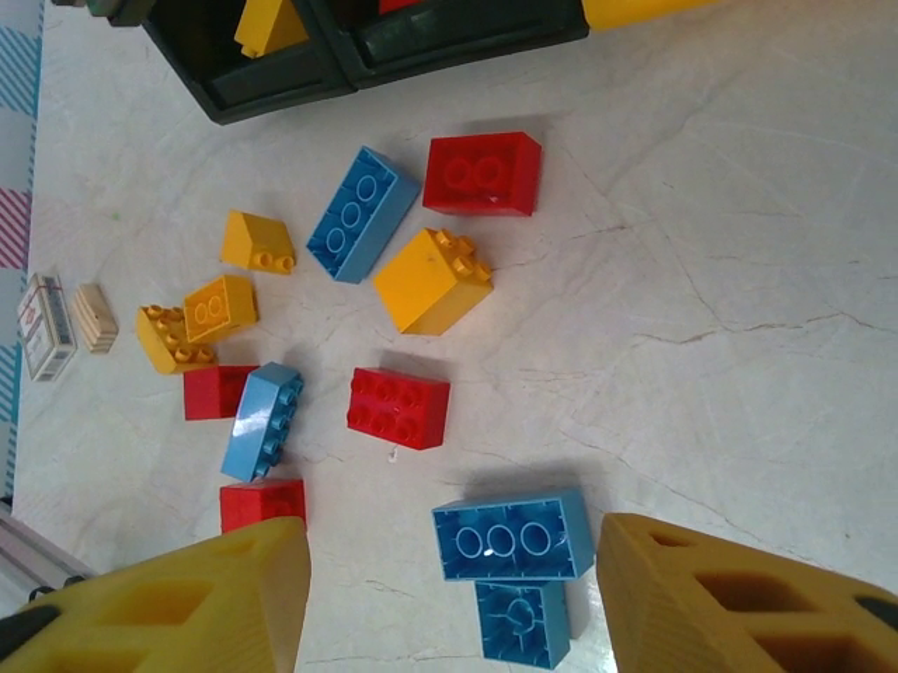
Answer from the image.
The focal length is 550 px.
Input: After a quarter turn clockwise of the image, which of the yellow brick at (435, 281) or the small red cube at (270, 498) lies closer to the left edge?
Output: the small red cube
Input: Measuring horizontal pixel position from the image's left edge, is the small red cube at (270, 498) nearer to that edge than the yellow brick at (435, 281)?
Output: yes
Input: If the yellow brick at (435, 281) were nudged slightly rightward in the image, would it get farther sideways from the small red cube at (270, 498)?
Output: yes
